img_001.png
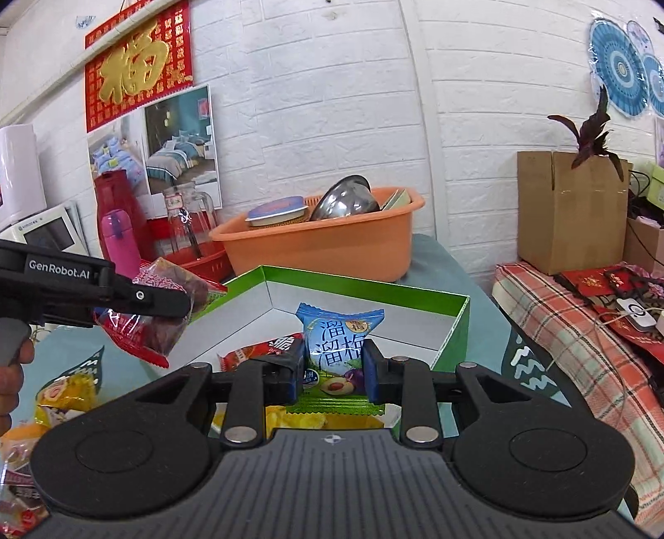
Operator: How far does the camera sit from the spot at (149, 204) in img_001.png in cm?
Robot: Roughly 63.0 centimeters.
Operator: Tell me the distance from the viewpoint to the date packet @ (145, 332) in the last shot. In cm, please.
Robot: Roughly 16.2 centimeters.
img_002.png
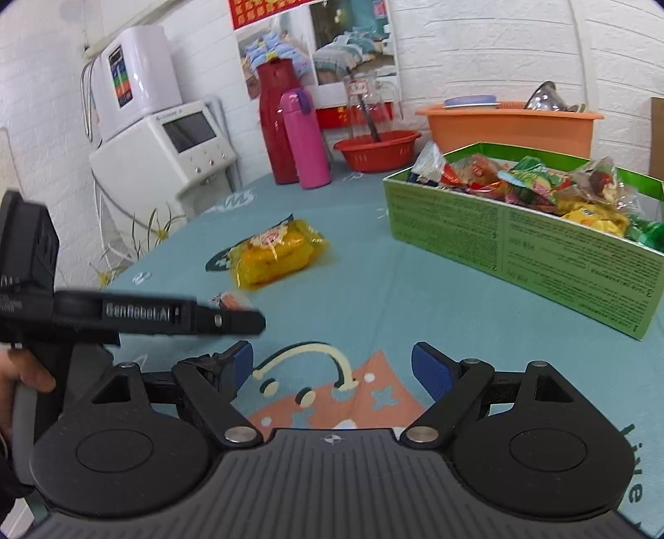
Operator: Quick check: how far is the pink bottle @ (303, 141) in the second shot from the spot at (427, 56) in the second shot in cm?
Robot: Roughly 34.7 centimeters.
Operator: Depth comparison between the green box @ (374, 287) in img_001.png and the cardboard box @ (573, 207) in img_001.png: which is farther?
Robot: The cardboard box.
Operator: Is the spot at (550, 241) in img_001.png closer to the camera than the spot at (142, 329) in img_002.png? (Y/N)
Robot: N.
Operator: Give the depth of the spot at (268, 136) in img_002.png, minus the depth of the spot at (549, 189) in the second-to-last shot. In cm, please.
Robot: 16.3 centimeters.
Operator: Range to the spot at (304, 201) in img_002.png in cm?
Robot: Roughly 52.1 centimeters.
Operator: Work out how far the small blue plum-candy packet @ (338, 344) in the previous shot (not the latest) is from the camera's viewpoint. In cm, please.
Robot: Roughly 12.7 centimeters.
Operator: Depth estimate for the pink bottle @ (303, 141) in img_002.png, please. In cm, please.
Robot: Roughly 53.7 centimeters.
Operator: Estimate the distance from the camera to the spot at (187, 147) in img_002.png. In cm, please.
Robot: Roughly 67.4 centimeters.
